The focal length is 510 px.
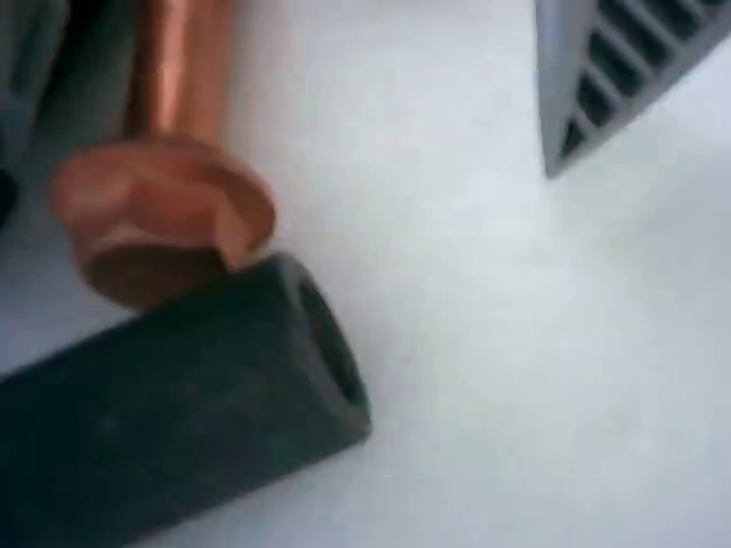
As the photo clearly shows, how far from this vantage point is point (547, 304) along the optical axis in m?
0.142

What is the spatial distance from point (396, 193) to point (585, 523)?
4.80 inches

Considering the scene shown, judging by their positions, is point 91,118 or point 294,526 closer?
point 91,118

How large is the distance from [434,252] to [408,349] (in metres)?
0.029

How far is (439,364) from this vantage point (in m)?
0.146

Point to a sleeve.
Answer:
[173, 422]

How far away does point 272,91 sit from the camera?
0.119 metres

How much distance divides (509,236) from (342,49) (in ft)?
0.204

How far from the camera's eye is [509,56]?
0.397 ft

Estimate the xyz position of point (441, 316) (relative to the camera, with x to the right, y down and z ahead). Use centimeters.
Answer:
(2.1, 1.2, 14.1)

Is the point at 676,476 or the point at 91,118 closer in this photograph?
the point at 91,118

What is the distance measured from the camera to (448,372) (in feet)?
0.482

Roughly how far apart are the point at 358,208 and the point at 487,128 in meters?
0.037

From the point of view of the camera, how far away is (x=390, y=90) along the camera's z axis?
12.2 cm

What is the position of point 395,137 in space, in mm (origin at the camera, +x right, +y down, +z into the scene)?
(7, -33, 125)

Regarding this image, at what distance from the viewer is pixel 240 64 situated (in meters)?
0.116

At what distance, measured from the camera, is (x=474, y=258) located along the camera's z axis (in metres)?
0.137
